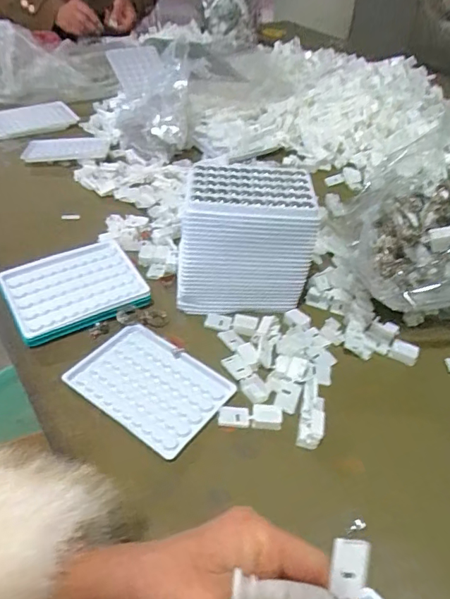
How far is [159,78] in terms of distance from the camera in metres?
0.771

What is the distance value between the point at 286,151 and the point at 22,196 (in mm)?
449

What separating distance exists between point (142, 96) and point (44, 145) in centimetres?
17.7

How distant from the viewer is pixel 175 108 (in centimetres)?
73.0

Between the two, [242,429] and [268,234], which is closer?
[242,429]

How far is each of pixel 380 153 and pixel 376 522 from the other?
0.611m

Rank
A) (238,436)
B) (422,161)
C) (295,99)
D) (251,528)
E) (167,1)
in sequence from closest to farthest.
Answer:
(251,528)
(238,436)
(422,161)
(295,99)
(167,1)

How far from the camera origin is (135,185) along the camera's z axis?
0.697m

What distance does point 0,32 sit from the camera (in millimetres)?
891

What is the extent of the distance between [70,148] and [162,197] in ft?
0.681

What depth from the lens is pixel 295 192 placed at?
480mm

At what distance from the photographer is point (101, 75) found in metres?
1.004

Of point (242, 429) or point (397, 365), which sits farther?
point (397, 365)

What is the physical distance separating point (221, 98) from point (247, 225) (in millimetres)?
513

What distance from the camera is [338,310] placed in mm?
535

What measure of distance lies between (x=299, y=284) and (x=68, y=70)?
718mm

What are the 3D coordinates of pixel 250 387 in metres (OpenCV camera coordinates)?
(0.023, 0.081, 0.439)

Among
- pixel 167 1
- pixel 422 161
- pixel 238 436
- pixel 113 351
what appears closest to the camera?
pixel 238 436

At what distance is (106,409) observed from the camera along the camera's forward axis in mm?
412

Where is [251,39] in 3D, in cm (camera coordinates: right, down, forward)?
(7.6, -75.0, 137.6)

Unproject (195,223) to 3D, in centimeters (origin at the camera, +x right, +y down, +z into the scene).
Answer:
(-2.8, -7.3, 45.5)

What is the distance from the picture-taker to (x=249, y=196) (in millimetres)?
463
